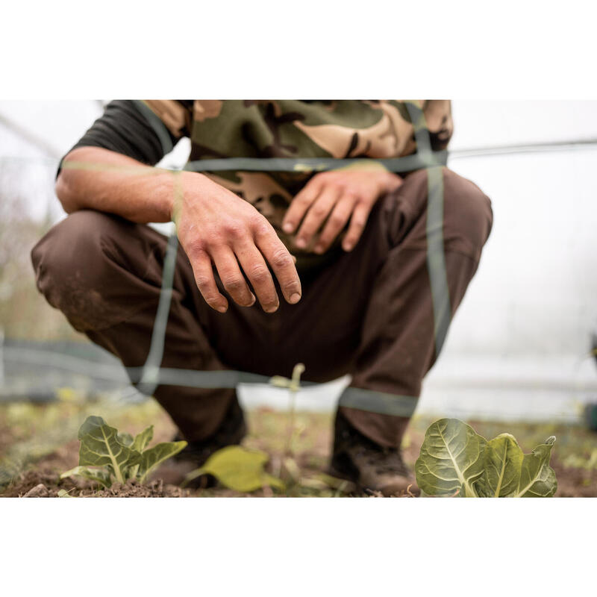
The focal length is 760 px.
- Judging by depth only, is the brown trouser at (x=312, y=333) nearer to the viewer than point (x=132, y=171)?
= No.
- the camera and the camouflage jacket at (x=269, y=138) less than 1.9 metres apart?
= Yes.
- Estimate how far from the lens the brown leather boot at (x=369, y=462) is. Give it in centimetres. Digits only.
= 114.0
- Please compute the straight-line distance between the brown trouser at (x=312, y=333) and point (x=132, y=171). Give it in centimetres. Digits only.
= 39.6
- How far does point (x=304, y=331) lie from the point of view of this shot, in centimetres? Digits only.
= 125.6
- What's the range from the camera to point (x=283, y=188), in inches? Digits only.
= 45.4
